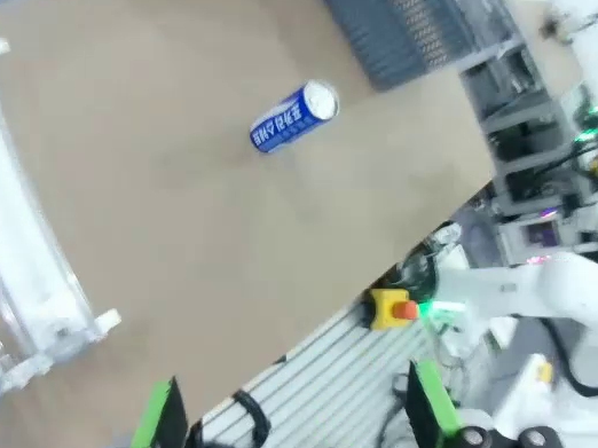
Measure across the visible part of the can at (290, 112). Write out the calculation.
True span ≈ 4.9 cm
Endpoints: (282, 99), (304, 133)
Apparent span = √((304 − 282)² + (133 − 99)²) = 40 px
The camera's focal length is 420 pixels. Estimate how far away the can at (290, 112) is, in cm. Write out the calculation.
Distance = focal length × true span / apparent span = 420 × 4.9 / 40 = 51.5 cm
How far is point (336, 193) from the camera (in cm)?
62.8
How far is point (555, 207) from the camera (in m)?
2.270
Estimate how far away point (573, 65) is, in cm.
220.2
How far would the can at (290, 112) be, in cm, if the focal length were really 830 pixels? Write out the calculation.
Distance = focal length × true span / apparent span = 830 × 4.9 / 40 = 101.7 cm
